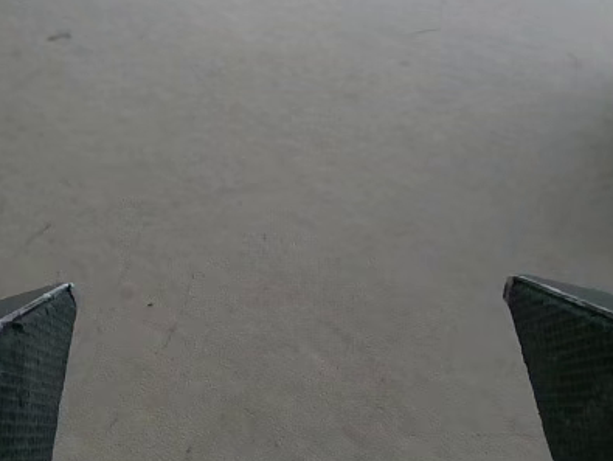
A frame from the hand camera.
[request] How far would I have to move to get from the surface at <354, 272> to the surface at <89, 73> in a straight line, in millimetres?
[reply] 114 millimetres
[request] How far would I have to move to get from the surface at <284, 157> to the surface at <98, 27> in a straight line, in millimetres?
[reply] 94 millimetres
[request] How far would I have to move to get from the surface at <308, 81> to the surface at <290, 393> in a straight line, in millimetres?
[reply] 114 millimetres
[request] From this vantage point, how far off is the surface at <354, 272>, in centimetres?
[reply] 16.0 centimetres
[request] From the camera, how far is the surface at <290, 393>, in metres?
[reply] 0.136 metres
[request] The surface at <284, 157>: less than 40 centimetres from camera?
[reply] yes
